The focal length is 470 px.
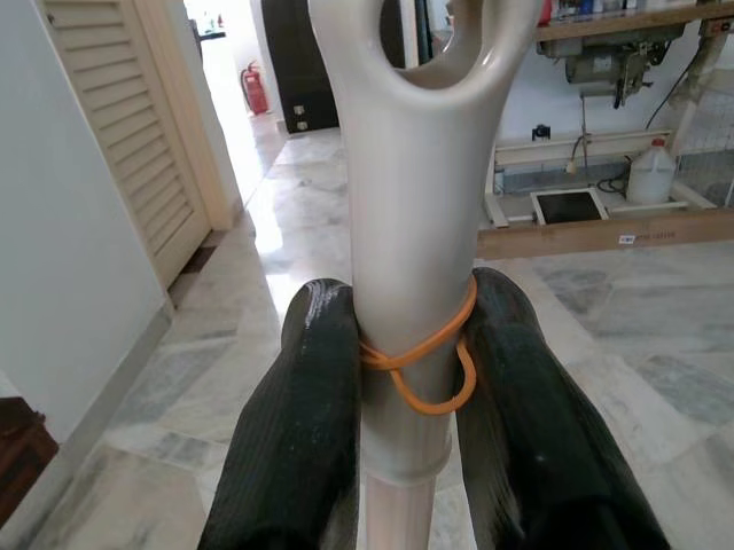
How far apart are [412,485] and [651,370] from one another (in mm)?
1192

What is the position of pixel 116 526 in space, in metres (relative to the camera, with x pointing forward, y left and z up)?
(0.917, 0.500, -0.497)

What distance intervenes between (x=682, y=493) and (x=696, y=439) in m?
0.135

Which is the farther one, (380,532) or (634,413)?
(634,413)

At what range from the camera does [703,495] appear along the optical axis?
2.794ft

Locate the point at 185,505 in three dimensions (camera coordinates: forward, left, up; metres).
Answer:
(0.936, 0.373, -0.466)

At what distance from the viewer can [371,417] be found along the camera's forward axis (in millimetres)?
84

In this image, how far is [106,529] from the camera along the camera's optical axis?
0.913 metres

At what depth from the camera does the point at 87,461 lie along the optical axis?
1.058 m

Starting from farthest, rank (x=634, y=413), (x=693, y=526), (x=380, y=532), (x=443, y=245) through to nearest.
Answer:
(x=634, y=413) > (x=693, y=526) > (x=380, y=532) > (x=443, y=245)

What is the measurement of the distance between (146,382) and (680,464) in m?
1.263

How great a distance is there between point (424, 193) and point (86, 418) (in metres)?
1.263

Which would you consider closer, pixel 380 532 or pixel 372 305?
pixel 372 305

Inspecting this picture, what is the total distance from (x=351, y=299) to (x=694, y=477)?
42.12 inches

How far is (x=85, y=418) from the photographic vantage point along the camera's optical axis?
42.38 inches

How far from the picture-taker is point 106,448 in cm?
108.6

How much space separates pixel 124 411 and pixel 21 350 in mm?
325

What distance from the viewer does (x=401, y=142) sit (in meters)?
0.062

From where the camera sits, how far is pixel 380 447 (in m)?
0.092

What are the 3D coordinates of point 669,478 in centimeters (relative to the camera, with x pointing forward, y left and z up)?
(88.0, -56.3, -38.6)

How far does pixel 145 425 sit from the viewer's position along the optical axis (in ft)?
3.714

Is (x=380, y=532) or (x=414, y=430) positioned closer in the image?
(x=414, y=430)

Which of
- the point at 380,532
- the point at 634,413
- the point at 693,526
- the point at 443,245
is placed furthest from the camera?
the point at 634,413
